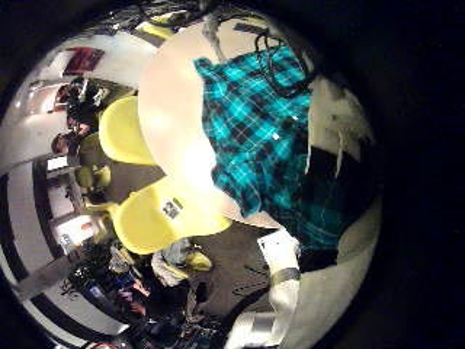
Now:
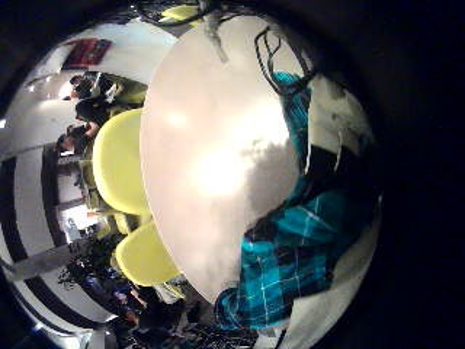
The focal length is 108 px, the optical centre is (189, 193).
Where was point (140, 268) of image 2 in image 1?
[138, 234]
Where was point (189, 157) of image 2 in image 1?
[167, 100]
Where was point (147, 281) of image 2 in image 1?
[147, 247]
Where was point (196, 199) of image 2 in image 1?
[172, 115]
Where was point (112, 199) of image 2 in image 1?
[117, 152]
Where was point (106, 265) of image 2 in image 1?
[108, 270]
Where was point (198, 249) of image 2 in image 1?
[177, 142]
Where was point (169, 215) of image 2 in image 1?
[159, 134]
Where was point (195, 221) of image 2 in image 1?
[173, 126]
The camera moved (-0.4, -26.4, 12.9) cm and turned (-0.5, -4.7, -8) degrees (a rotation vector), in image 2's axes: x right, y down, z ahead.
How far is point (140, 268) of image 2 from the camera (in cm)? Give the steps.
In image 1: (138, 234)
Lens distortion: too large to triangulate
Depth by eye ~ 59.0 cm
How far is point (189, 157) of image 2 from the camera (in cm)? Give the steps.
In image 1: (167, 100)
Lens distortion: too large to triangulate
Depth by eye ~ 16.1 cm
